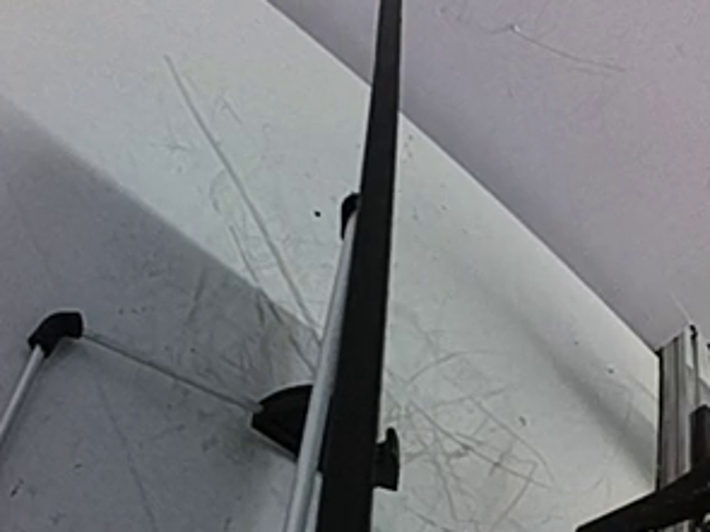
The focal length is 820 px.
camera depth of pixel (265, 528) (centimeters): 32.4
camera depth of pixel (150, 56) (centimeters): 50.2
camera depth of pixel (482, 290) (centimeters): 56.4
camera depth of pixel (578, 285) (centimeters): 67.4
